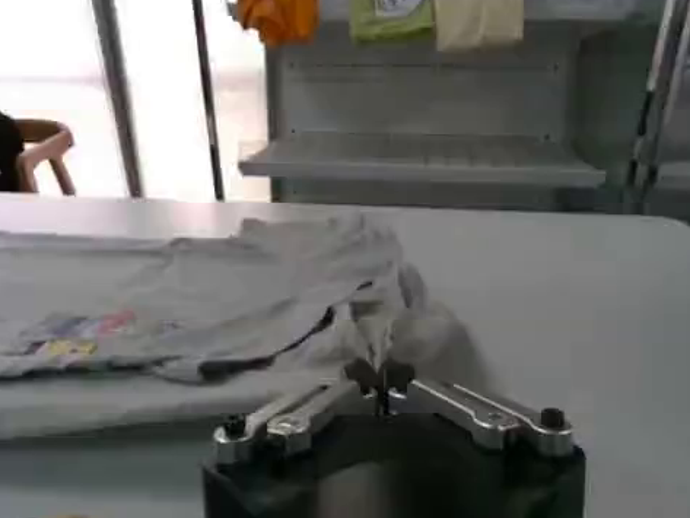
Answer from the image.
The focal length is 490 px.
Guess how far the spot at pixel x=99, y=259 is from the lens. That's 51.0 centimeters.
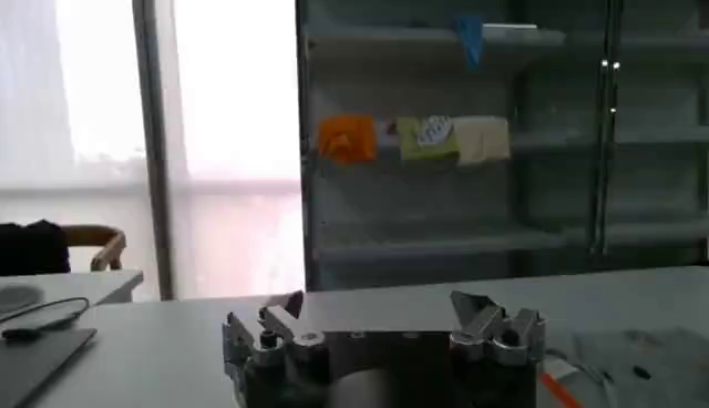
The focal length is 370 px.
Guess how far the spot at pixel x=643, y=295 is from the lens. That's 60.7 centimeters.
